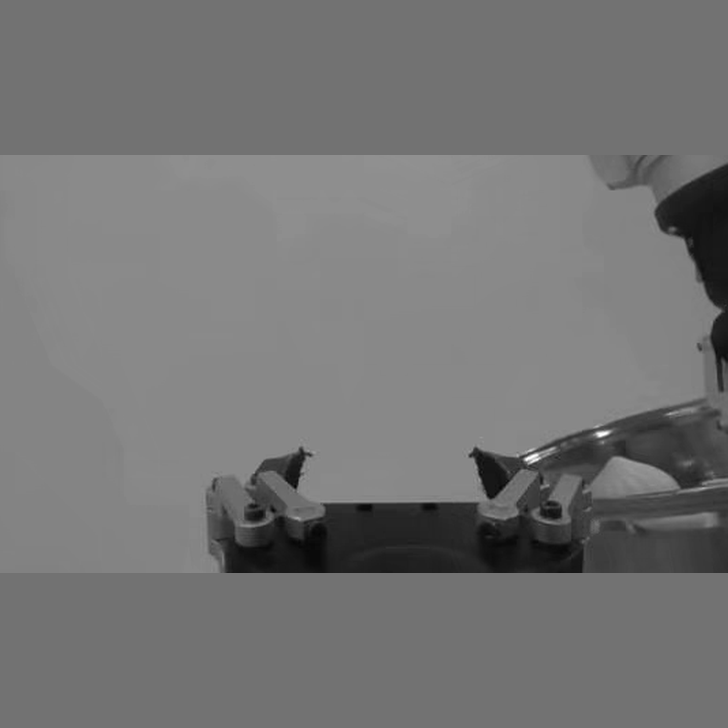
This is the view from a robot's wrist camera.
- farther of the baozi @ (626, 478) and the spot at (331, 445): the spot at (331, 445)
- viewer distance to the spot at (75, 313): 58.7 centimeters
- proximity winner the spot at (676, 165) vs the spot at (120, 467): the spot at (676, 165)
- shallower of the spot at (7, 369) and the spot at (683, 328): the spot at (7, 369)
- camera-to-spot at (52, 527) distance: 55.6 centimeters
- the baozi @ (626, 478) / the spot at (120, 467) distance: 56.9 centimeters
